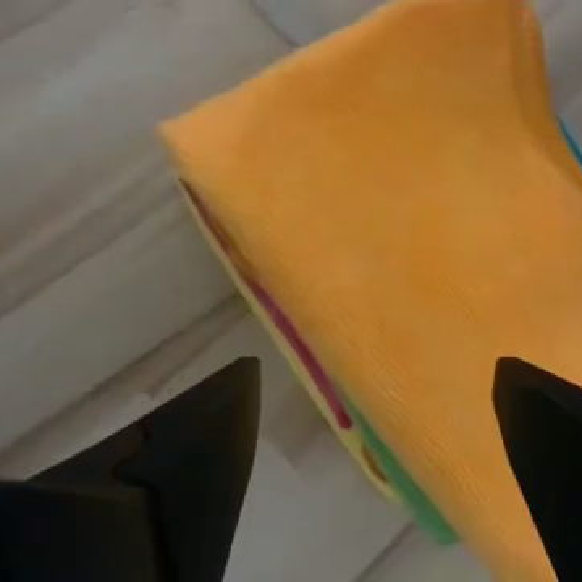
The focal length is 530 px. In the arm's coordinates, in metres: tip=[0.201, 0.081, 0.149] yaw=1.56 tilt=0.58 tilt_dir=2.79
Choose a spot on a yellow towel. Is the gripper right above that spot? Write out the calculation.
Yellow towel: at (383, 172)
Where the gripper would land: (294, 396)
Gap right in the image ≈ 0.018 m
Gap up in the image ≈ 0.075 m
Image right, in the arm's axes = (cos(yaw), sin(yaw)) = (cos(1.56), sin(1.56)) = (0.011, 1.000)
Image up, in the arm's axes = (-sin(yaw), cos(yaw)) = (-1.000, 0.011)
Move = gap right * image right + gap up * image up = 0.018 * (0.011, 1.000) + 0.075 * (-1.000, 0.011) = (-0.075, 0.019) m
Target = tip + move = (0.201, 0.081) + (-0.075, 0.019) = (0.126, 0.100) m
Length of the move = sqrt((-0.075)^2 + 0.019^2) = 0.077 m
Lined up (within 0.02 m)? 0.077 >= 0.02, so no
